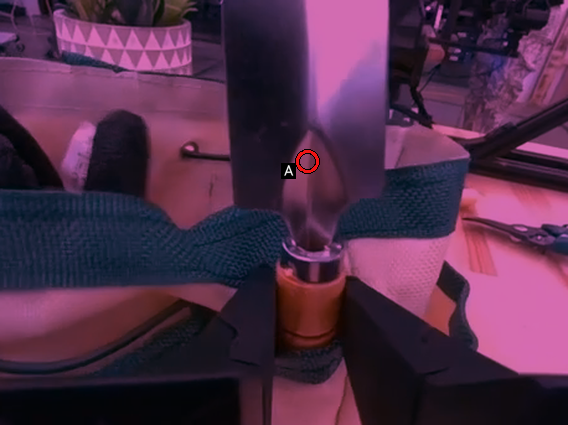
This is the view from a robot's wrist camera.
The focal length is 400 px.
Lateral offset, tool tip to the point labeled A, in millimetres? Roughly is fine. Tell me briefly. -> Something like 6 mm to the left.
